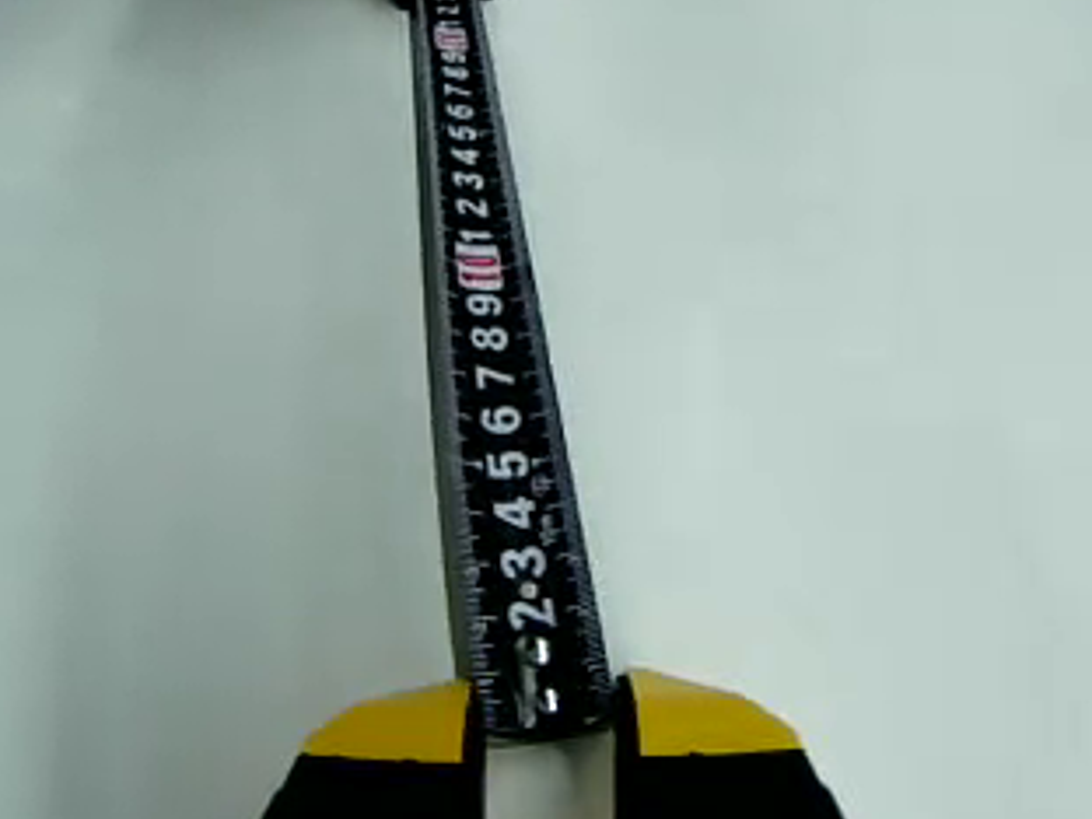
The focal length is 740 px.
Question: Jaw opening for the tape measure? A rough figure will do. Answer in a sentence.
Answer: The true width of the tape measure is 1 inch.

